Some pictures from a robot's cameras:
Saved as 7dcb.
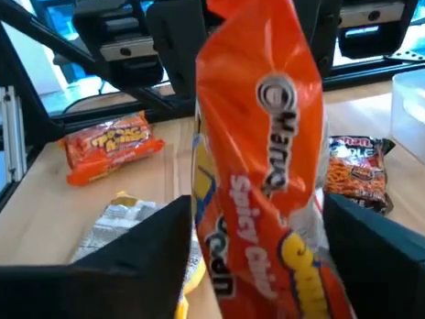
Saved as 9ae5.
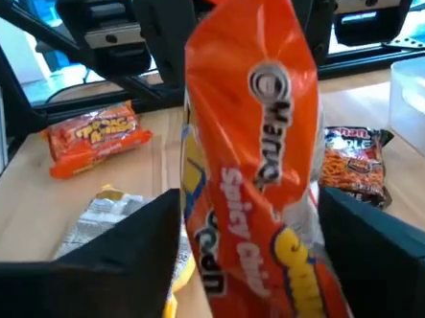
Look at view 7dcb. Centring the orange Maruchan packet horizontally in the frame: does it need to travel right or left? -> right
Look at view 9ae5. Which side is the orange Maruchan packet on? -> left
